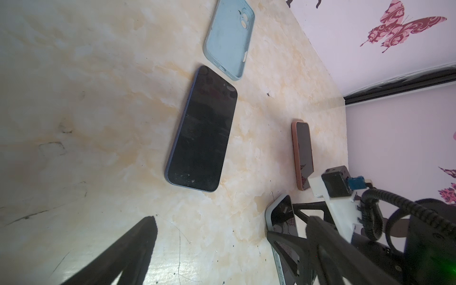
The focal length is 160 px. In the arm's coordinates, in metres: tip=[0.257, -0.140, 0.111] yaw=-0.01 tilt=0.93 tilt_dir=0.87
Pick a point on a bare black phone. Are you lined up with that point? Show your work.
Bare black phone: at (198, 150)
Going straight down, the gripper lands at: (165, 202)
Offset right in the image ≈ 0.032 m
Offset up in the image ≈ 0.054 m
Image right, in the arm's axes = (cos(yaw), sin(yaw)) = (cos(-0.01), sin(-0.01)) = (1.000, -0.010)
Image up, in the arm's axes = (-sin(yaw), cos(yaw)) = (0.010, 1.000)
Move = offset right × image right + offset up × image up = 0.032 × (1.000, -0.010) + 0.054 × (0.010, 1.000) = (0.033, 0.054) m
Target = tip + move = (0.257, -0.140) + (0.033, 0.054) = (0.290, -0.086) m
Distance to move = √(0.033² + 0.054²) = 0.063 m
Lined up (within 0.02 m)? 0.063 ≥ 0.02, so no
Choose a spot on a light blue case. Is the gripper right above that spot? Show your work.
Light blue case: at (225, 48)
Going straight down, the gripper lands at: (165, 202)
Offset right in the image ≈ 0.075 m
Offset up in the image ≈ 0.211 m
Image right, in the arm's axes = (cos(yaw), sin(yaw)) = (cos(-0.01), sin(-0.01)) = (1.000, -0.010)
Image up, in the arm's axes = (-sin(yaw), cos(yaw)) = (0.010, 1.000)
Move = offset right × image right + offset up × image up = 0.075 × (1.000, -0.010) + 0.211 × (0.010, 1.000) = (0.077, 0.210) m
Target = tip + move = (0.257, -0.140) + (0.077, 0.210) = (0.334, 0.070) m
Distance to move = √(0.077² + 0.210²) = 0.224 m
Lined up (within 0.02 m)? 0.224 ≥ 0.02, so no
